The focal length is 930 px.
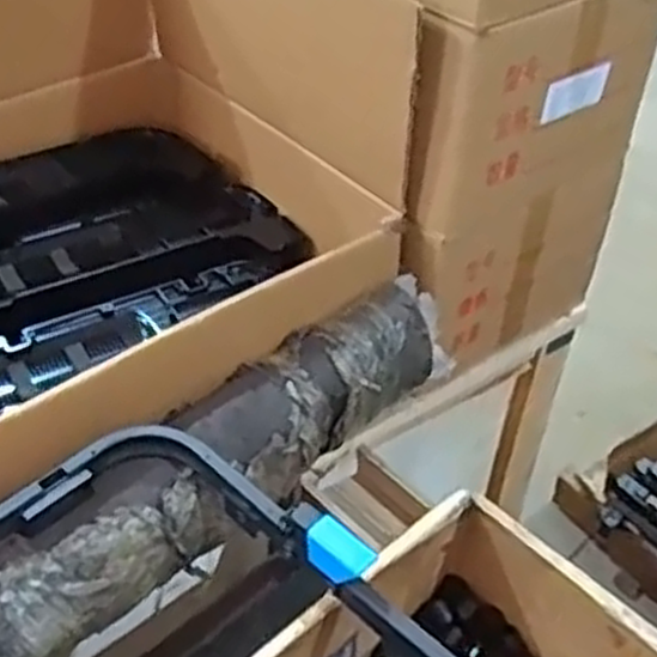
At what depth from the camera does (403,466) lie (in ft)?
4.615

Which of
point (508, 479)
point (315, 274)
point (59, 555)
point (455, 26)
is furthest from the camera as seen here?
point (508, 479)

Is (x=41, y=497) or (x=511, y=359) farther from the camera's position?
(x=511, y=359)

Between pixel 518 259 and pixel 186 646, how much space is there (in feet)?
2.003

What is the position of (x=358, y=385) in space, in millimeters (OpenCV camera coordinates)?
(30, 59, 995)

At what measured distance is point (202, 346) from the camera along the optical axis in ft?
3.163

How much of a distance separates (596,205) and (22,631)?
87.9 centimetres

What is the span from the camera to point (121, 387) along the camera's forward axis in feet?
2.986

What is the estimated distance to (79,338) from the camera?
110.0cm

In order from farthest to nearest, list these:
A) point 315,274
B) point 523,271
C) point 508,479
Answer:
point 508,479
point 523,271
point 315,274

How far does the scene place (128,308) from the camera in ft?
3.721

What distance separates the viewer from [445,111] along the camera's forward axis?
0.985m

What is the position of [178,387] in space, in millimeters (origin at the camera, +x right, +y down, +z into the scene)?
(-155, 60, 964)

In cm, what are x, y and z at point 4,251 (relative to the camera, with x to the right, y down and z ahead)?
(-41.4, -9.6, 115.0)

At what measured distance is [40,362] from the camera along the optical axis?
3.505 ft

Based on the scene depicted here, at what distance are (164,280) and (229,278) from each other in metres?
0.085

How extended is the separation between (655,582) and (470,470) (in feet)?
1.766

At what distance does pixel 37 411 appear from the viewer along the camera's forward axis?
85.2 centimetres

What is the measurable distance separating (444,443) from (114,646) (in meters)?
0.548

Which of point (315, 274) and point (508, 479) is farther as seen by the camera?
point (508, 479)

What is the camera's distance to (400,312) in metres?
1.072

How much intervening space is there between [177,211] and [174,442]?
453 mm

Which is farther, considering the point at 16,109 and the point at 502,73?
the point at 16,109
